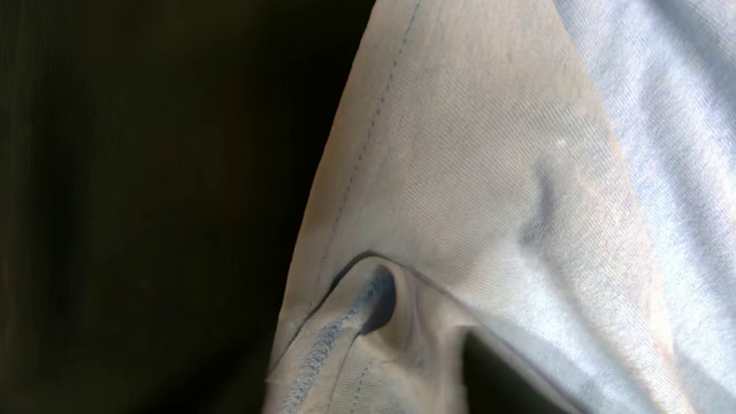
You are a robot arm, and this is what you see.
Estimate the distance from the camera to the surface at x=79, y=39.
Approx. 4.4 in.
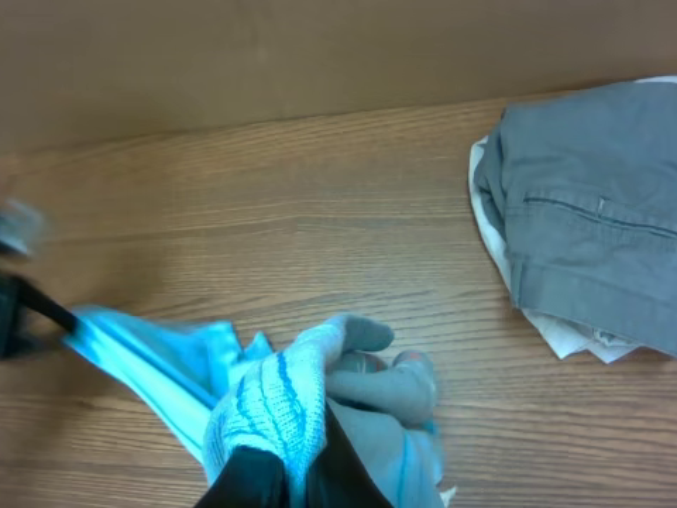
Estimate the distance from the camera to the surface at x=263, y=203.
Approx. 23.4 in.
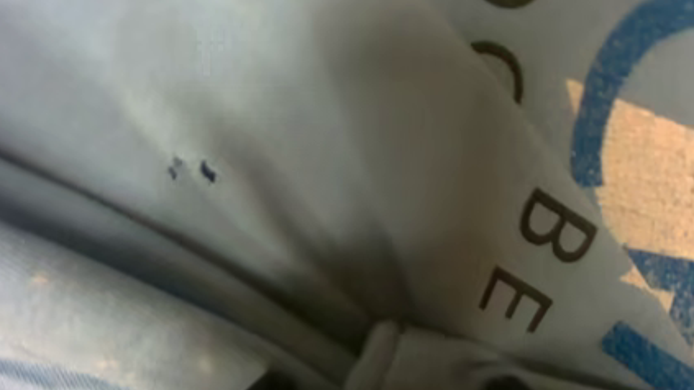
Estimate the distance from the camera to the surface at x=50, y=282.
Approx. 4.2 in.
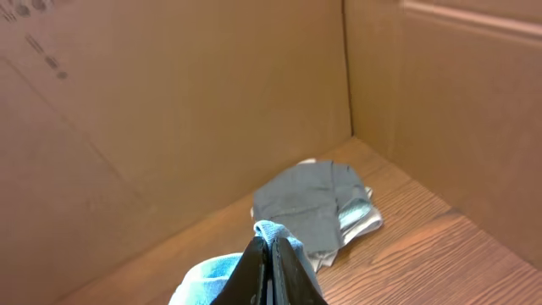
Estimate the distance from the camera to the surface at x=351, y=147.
Approx. 36.2 in.
